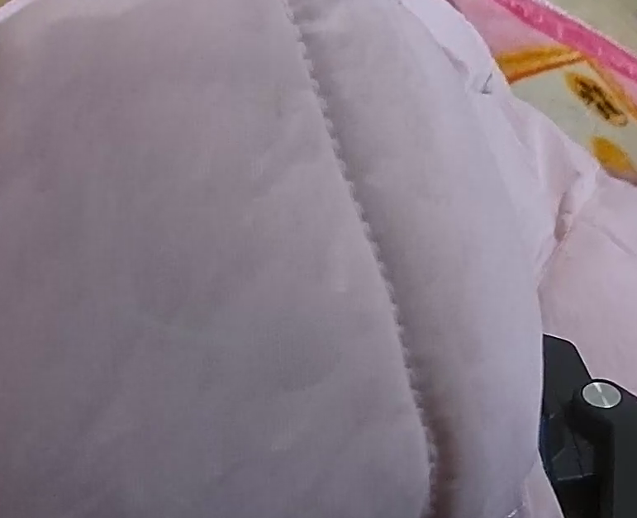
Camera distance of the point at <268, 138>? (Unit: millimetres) 61mm
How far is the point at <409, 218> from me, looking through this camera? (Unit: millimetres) 59mm
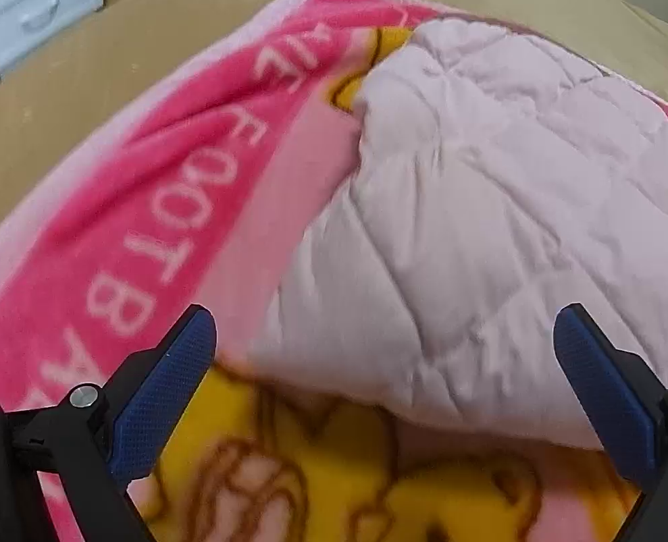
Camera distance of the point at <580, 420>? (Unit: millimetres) 134mm
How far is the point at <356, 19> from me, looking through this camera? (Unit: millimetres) 423mm
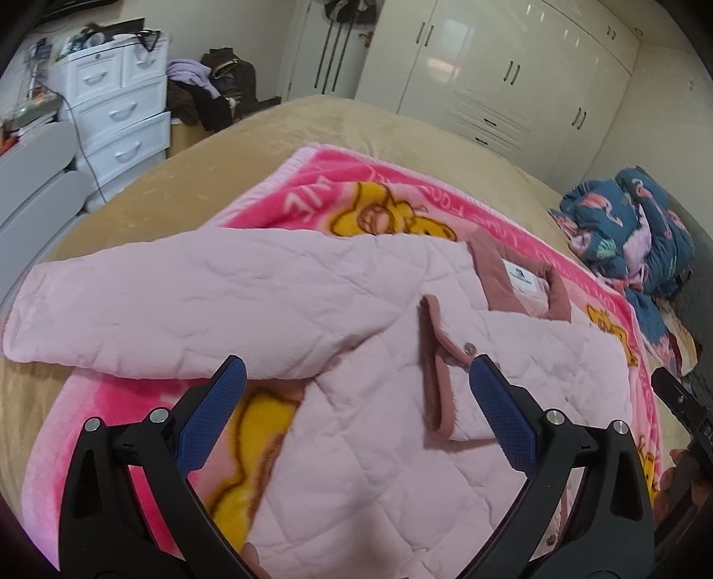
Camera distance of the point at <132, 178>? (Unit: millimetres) 892mm
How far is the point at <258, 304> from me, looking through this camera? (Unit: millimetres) 218mm
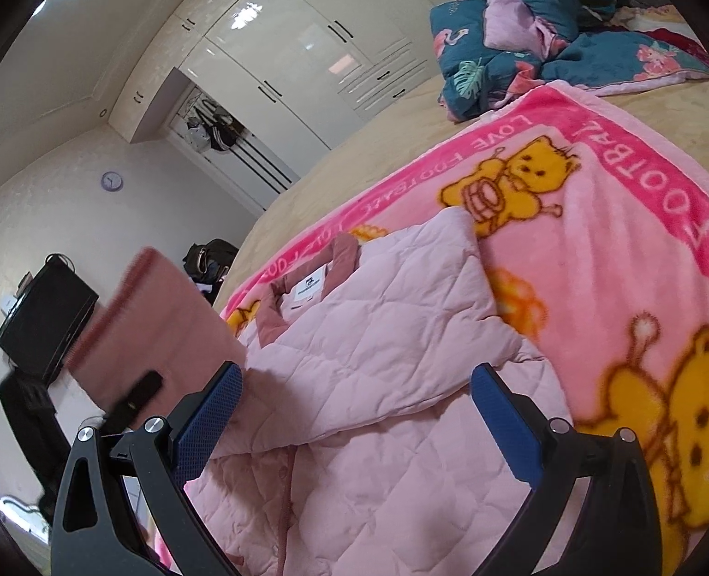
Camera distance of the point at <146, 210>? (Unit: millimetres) 2037mm
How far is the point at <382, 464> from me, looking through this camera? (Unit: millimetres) 199mm
